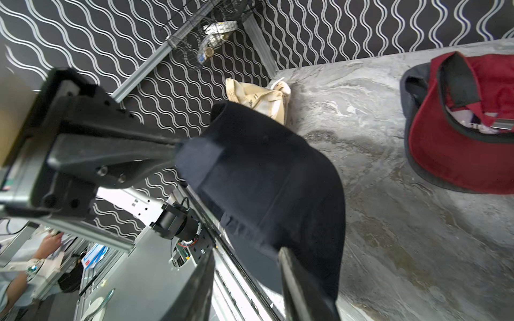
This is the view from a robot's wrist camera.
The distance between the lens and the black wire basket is 25.3in.
